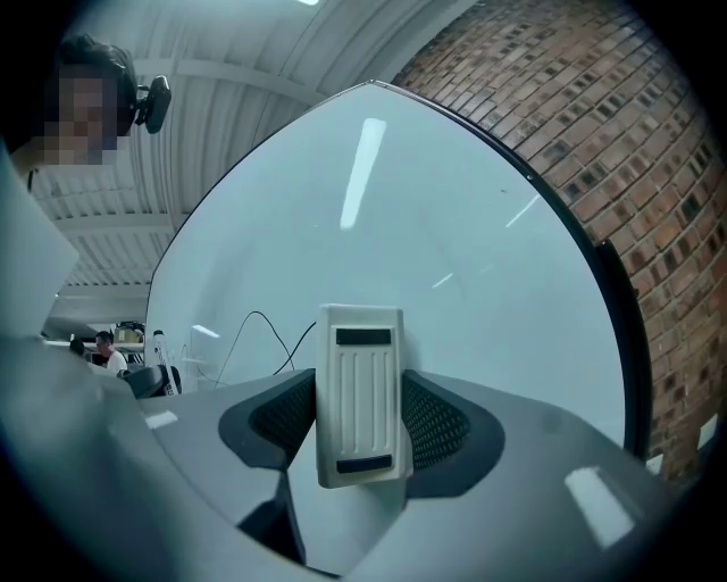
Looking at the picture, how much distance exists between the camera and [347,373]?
10.0 centimetres

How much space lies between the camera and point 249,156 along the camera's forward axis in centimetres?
33.3
